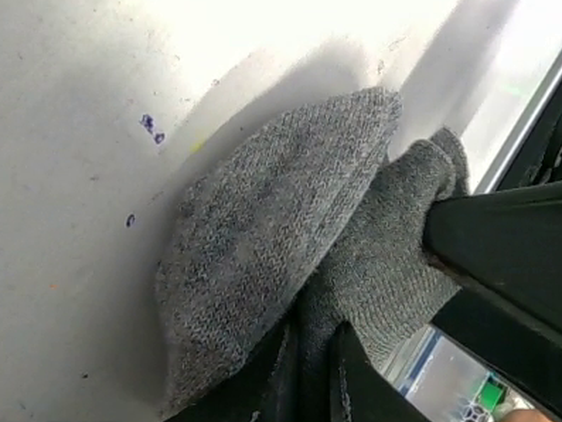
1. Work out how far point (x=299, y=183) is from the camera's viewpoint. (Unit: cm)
The camera sees point (x=299, y=183) at a depth of 11.0 cm.
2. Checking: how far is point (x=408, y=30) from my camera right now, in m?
In camera coordinates, point (x=408, y=30) has a depth of 0.151 m.
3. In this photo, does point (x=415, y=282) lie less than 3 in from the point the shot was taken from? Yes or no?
no
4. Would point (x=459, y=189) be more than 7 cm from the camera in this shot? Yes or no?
yes
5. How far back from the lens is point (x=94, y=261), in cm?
Measured from the camera, point (x=94, y=261) is 9.5 cm away.
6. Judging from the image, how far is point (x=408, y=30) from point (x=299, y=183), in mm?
The distance of point (x=408, y=30) from point (x=299, y=183) is about 67 mm.
